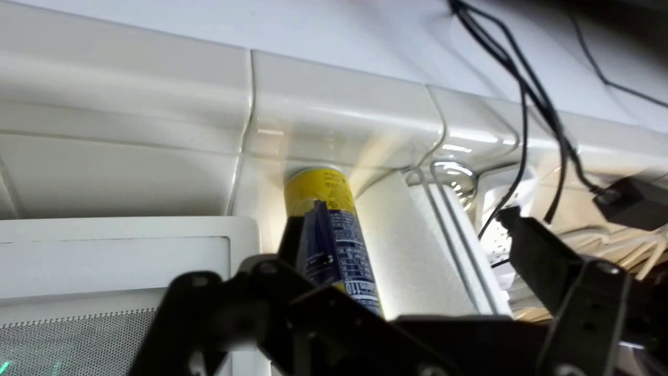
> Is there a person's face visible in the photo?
No, there is no person's face in view.
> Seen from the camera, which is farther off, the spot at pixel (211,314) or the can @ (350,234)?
I think the can @ (350,234).
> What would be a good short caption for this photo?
A robot gripper reaches toward a yellow and blue can beside a white tiled ledge.
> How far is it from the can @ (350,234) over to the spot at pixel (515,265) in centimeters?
Around 15.1 centimeters.
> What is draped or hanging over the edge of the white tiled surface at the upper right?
Black cables hang over the edge of the white tiled surface.
